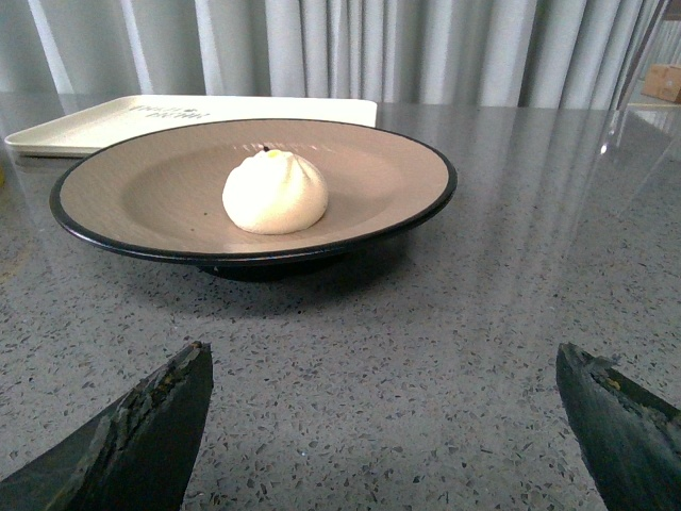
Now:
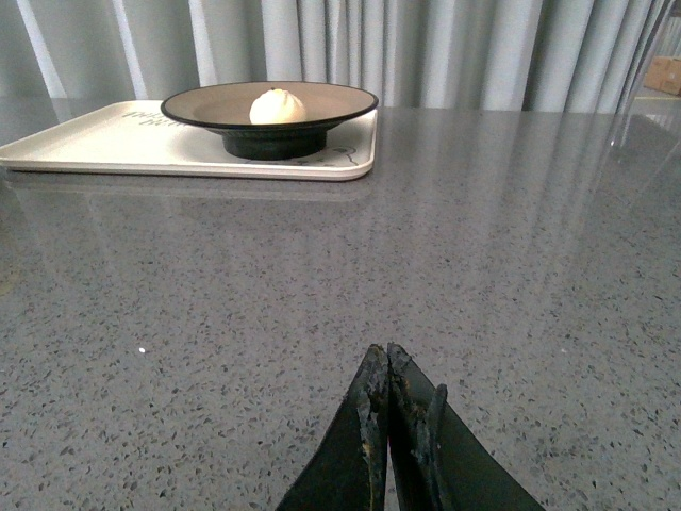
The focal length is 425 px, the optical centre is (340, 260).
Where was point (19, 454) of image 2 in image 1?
[44, 387]
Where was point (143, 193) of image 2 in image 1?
hidden
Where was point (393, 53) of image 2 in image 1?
[392, 51]
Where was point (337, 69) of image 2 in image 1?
[338, 65]
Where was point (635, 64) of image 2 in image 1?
[628, 62]
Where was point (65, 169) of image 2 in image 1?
[76, 155]
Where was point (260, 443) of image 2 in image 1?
[266, 380]
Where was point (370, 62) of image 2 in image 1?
[371, 59]
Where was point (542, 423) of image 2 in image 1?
[529, 365]
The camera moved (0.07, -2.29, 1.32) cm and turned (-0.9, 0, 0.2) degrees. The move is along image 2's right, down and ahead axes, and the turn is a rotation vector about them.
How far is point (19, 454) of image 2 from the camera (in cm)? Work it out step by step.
Same point in image 1: (44, 387)
Lens distortion: small
Corrected for the turn = (44, 387) rotated by (0.9, 0, -0.2) degrees = (46, 381)
Disparity in y = 381 - 454 = -73 px
Pixels from centre = 381 - 260 = 121 px
Depth = (focal length × move down - pixels from centre × move ahead) / disparity = (425 × (-2.29) - 121 × 1.32) / (-73) = (-973.25 - 159.72) / (-73) = -1132.97 / (-73) = 15.5 cm
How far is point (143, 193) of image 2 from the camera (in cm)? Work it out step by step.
Same point in image 1: hidden, so can't triangulate
Estimated depth ≈ 37.1 cm
